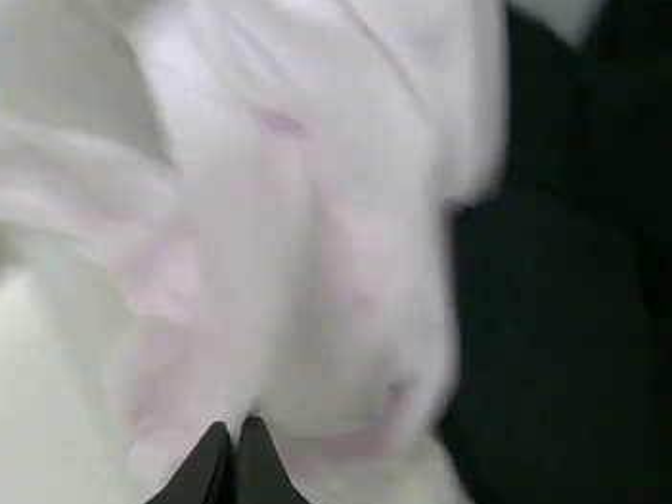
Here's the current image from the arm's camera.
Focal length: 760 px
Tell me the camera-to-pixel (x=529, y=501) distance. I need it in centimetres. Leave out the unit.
21.3

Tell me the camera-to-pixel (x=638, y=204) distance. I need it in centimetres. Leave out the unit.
21.1

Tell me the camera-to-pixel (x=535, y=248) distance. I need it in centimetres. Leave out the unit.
21.0

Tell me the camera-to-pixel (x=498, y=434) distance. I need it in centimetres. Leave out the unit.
21.4

